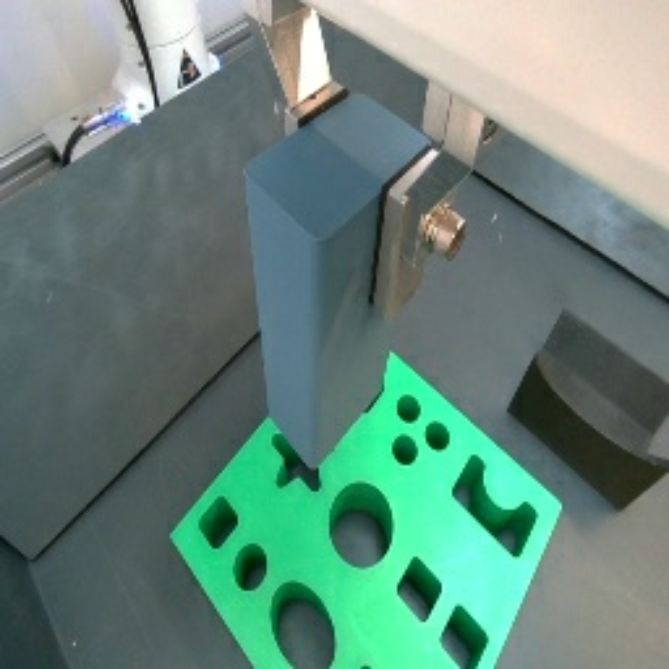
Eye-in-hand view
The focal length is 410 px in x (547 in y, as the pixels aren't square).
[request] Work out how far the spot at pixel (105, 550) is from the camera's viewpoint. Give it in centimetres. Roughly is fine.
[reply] about 38 cm
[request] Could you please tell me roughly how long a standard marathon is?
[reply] A standard marathon is about 42.2 kilometres long.
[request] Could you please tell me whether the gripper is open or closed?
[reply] The gripper is partly open, with its jaws closed around a block.
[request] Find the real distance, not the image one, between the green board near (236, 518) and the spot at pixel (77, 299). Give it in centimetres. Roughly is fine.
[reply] about 20 cm
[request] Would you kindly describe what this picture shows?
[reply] A gripper holds a blue-grey block above a green board with variously shaped holes, with a dark curved block to the right and part of a white robot in the background.
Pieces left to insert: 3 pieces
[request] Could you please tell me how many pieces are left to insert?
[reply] 3 pieces
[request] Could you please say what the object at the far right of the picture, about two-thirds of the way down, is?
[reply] A dark block with a curved face
